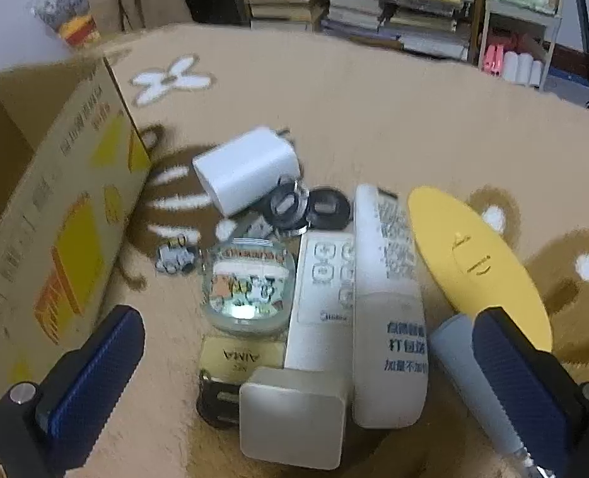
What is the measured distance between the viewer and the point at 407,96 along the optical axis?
0.33 meters

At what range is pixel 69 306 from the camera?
0.21 metres

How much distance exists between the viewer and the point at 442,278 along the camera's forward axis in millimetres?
224

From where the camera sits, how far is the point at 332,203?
25.4 centimetres

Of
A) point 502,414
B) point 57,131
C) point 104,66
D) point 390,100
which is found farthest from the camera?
point 390,100

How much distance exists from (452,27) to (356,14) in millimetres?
265

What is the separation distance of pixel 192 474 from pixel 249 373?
0.230ft

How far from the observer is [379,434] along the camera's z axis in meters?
0.19

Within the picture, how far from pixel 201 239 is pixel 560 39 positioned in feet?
4.16

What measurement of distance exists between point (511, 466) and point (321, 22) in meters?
1.11

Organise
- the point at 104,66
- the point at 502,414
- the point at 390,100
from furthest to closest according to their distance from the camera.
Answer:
1. the point at 390,100
2. the point at 104,66
3. the point at 502,414

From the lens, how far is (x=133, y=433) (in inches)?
7.79

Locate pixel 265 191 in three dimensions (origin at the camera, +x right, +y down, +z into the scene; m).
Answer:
(-0.020, -0.032, 0.263)

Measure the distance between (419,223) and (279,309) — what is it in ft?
0.35

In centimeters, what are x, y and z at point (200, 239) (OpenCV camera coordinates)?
(-6.5, 0.1, 26.5)

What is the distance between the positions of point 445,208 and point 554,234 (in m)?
0.08

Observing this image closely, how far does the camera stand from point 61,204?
196 mm

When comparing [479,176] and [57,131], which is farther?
[479,176]

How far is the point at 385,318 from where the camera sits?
0.19 m

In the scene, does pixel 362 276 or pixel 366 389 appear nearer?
pixel 366 389

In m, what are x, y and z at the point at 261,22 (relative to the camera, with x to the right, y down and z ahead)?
(-0.104, -0.641, 1.031)

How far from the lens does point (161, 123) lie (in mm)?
337

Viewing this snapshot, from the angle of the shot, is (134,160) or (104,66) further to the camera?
(134,160)
